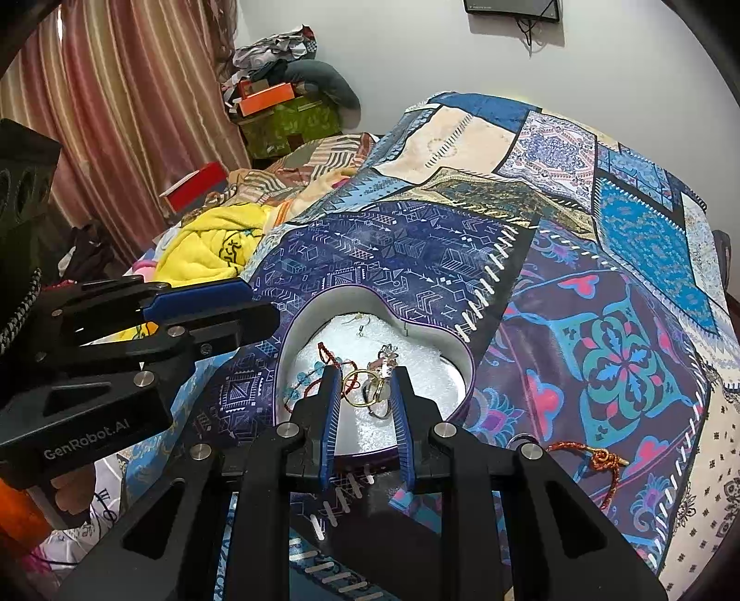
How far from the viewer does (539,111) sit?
45.0cm

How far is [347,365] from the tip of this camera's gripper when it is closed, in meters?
0.019

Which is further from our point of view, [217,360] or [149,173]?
[149,173]

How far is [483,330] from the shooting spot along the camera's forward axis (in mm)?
168

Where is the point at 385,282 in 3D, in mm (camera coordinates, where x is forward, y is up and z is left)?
(200, 17, -17)

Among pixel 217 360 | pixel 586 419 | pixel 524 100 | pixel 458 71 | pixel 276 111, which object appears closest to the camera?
pixel 586 419

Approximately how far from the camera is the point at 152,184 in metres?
1.239

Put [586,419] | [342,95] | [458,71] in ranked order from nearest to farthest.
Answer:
[586,419]
[458,71]
[342,95]

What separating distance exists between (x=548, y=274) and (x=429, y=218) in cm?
10.8

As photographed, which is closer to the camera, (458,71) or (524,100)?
(524,100)

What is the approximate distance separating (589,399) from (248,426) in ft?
0.659

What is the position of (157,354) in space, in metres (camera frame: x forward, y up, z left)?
(0.076, -0.016, 0.067)

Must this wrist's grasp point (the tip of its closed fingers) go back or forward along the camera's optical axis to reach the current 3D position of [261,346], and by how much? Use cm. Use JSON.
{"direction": "forward", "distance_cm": 6.0}

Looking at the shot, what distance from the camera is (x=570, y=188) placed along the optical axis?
0.343 m

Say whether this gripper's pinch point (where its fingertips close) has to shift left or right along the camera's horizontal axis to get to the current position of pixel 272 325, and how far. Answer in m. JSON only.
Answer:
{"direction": "left", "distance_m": 0.041}

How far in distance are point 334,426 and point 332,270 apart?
152 mm

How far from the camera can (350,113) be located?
4.757 feet

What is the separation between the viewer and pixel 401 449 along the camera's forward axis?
0.252 feet

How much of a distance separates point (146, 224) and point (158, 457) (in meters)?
1.670

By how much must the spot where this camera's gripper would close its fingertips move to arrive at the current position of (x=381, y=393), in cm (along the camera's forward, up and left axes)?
(0.4, -0.5, -0.9)

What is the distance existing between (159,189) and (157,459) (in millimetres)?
1757

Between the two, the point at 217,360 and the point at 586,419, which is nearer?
the point at 586,419

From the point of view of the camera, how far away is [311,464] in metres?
0.068

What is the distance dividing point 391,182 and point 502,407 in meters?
0.304

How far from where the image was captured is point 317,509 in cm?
11.6

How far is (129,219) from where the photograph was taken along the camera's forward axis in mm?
1163

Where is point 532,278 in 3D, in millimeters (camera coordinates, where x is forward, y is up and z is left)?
(170, 19, -117)
